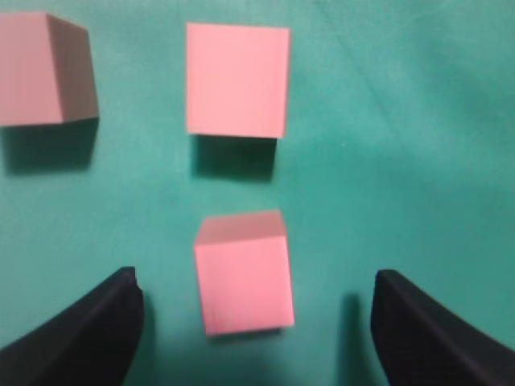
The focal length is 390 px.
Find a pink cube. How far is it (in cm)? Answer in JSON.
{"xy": [242, 248], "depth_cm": 12.0}
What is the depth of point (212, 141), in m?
0.144
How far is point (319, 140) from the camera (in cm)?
14.4
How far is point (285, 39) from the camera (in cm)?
11.2
